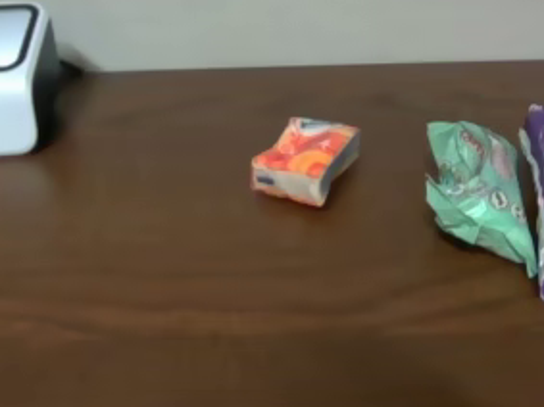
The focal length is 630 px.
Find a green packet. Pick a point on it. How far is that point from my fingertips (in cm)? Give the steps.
Where the fingertips would meet: at (261, 389), depth ≈ 9.5 cm
Green packet: at (475, 191), depth ≈ 35.8 cm
Forward = object depth − fingertip depth = 35.8 − 9.5 = 26.3 cm
Right of the fingertips ≈ 12.2 cm
Down from the fingertips ≈ -1.7 cm
Straight-line distance = √(forward² + right² + down²) = √(26.3² + 12.2² + (-1.7)²) = 29.0 cm
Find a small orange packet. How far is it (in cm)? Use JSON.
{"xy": [314, 152], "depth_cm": 41.3}
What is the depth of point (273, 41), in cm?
61.0
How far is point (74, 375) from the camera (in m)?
0.31
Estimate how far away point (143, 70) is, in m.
0.63
